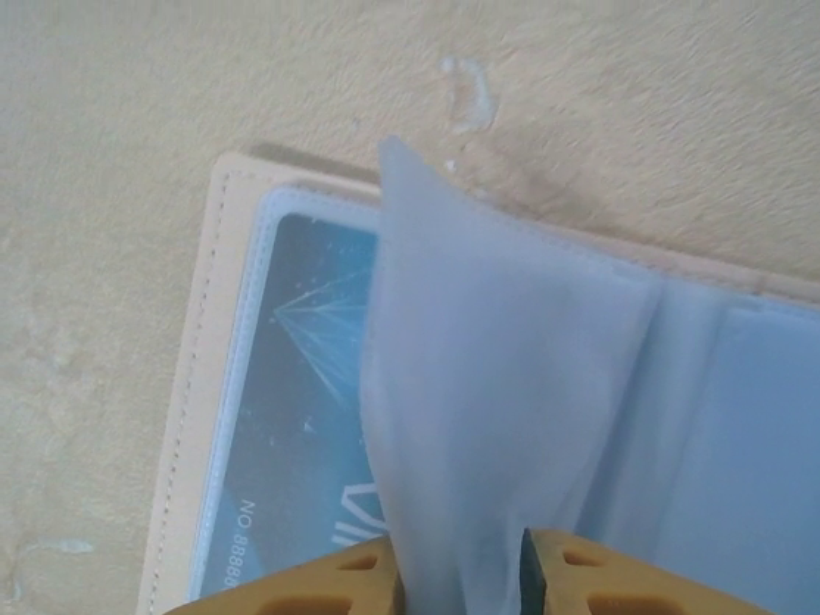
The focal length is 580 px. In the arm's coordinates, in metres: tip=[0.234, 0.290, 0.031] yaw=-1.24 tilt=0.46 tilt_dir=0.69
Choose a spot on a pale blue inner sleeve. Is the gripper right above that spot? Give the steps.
Pale blue inner sleeve: pixel (486, 384)
Where the gripper would land: (479, 541)
Offset right in the picture ≈ 0.000 m
Offset up in the picture ≈ 0.028 m
Picture right, in the arm's axes = (cos(yaw), sin(yaw)) = (cos(-1.24), sin(-1.24)) = (0.325, -0.946)
Picture up, in the arm's axes = (-sin(yaw), cos(yaw)) = (0.946, 0.325)
Move = offset right · picture right + offset up · picture up = 0.000 · (0.325, -0.946) + 0.028 · (0.946, 0.325) = (0.026, 0.009) m
New position = tip + move = (0.234, 0.290) + (0.026, 0.009) = (0.260, 0.299) m
Distance to move = √(0.026² + 0.009²) = 0.028 m
Lined up (within 0.02 m)? 0.028 ≥ 0.02, so no
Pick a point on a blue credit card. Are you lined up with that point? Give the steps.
Blue credit card: pixel (304, 397)
Where the gripper would land: (479, 541)
Offset right in the picture ≈ -0.035 m
Offset up in the picture ≈ 0.024 m
Picture right, in the arm's axes = (cos(yaw), sin(yaw)) = (cos(-1.24), sin(-1.24)) = (0.325, -0.946)
Picture up, in the arm's axes = (-sin(yaw), cos(yaw)) = (0.946, 0.325)
Move = offset right · picture right + offset up · picture up = -0.035 · (0.325, -0.946) + 0.024 · (0.946, 0.325) = (0.011, 0.041) m
New position = tip + move = (0.234, 0.290) + (0.011, 0.041) = (0.245, 0.331) m
Distance to move = √(0.011² + 0.041²) = 0.042 m
Lined up (within 0.02 m)? 0.042 ≥ 0.02, so no
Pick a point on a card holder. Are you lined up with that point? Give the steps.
Card holder: pixel (206, 337)
Where the gripper would land: (479, 541)
Offset right in the picture ≈ -0.057 m
Offset up in the picture ≈ 0.035 m
Picture right, in the arm's axes = (cos(yaw), sin(yaw)) = (cos(-1.24), sin(-1.24)) = (0.325, -0.946)
Picture up, in the arm's axes = (-sin(yaw), cos(yaw)) = (0.946, 0.325)
Move = offset right · picture right + offset up · picture up = -0.057 · (0.325, -0.946) + 0.035 · (0.946, 0.325) = (0.015, 0.065) m
New position = tip + move = (0.234, 0.290) + (0.015, 0.065) = (0.249, 0.355) m
Distance to move = √(0.015² + 0.065²) = 0.067 m
Lined up (within 0.02 m)? 0.067 ≥ 0.02, so no
